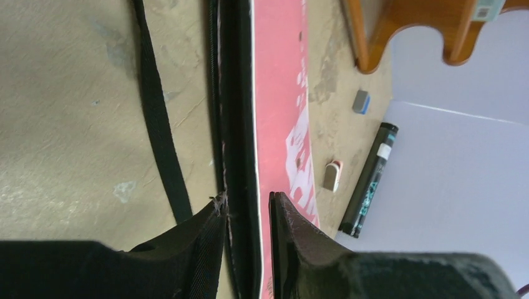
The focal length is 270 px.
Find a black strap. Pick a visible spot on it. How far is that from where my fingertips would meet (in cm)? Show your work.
Where the fingertips would meet: at (254, 197), depth ~ 14.8 cm
Black strap: at (151, 93), depth ~ 18.2 cm
Forward = object depth - fingertip depth = 18.2 - 14.8 = 3.4 cm
Right of the fingertips ~ -7.2 cm
Down from the fingertips ~ -6.5 cm
Straight-line distance = sqrt(forward**2 + right**2 + down**2) = sqrt(3.4**2 + (-7.2)**2 + (-6.5)**2) = 10.3 cm
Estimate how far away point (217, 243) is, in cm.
10.4
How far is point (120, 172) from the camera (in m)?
0.18
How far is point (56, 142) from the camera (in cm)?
14.6
